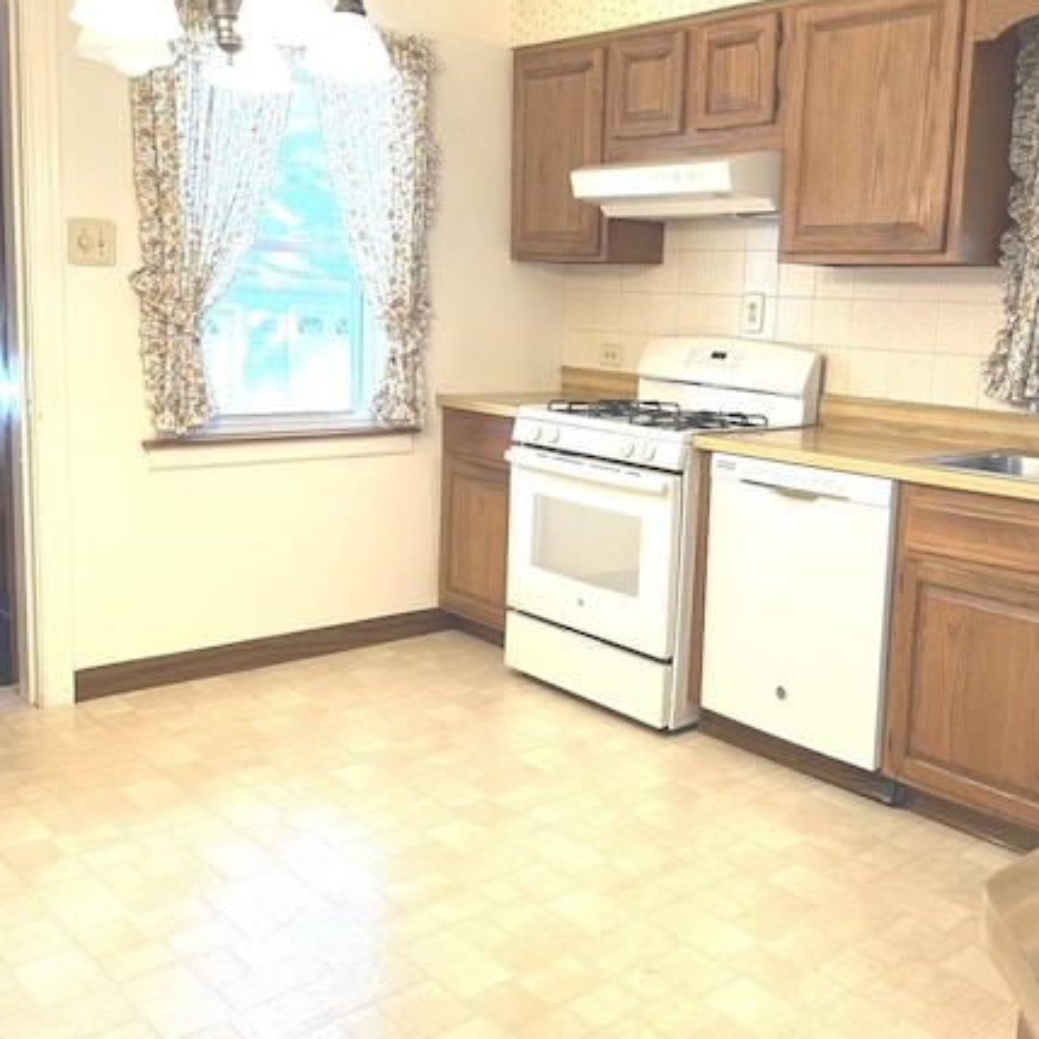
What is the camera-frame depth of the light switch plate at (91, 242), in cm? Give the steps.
Edges: (66, 242), (116, 242)
Physical size across the line of sight ≈ 14.2 cm
Size in the image = 116 − 66 = 50 px
Focal length ≈ 1140 px
Depth = focal length × physical size ÷ size in the image = 1140 × 14.2 ÷ 50 = 323.8 cm
